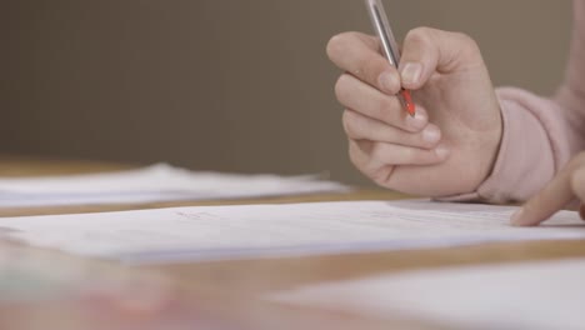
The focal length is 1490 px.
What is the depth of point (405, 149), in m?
0.843
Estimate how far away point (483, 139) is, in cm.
86.7
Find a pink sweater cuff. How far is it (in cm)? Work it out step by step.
Pixel: (520, 150)
Edges: (501, 203), (539, 98)
Size in pixels = √((539 - 501)² + (203 - 98)²) = 112 px
True size ≈ 6.7 cm
Distance = focal length · true size / size in pixels = 1490 · 6.7 / 112 = 89.1 cm
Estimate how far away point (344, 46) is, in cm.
84.4
